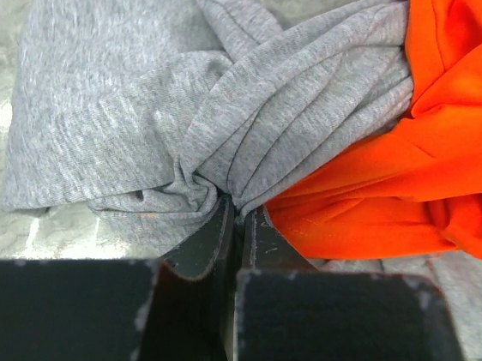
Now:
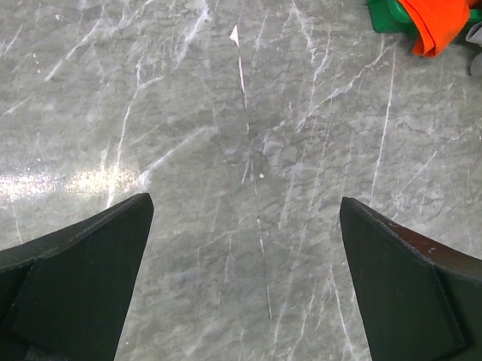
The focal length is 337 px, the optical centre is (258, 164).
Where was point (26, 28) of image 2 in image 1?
out of view
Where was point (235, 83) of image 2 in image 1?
out of view
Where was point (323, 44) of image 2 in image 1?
out of view
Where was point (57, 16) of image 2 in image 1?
out of view
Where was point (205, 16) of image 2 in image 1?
out of view
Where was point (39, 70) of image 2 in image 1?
out of view
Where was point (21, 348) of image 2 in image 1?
on the gripper
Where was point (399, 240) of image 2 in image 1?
on the gripper
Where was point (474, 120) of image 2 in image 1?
out of view
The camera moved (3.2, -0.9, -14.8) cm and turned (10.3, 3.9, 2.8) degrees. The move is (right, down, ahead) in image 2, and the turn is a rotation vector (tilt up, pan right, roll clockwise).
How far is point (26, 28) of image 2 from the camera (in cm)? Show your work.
Same point in image 1: out of view, so can't triangulate
Estimated depth ≈ 31.7 cm
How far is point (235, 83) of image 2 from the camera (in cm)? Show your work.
Same point in image 1: out of view, so can't triangulate
Estimated depth ≈ 37.2 cm
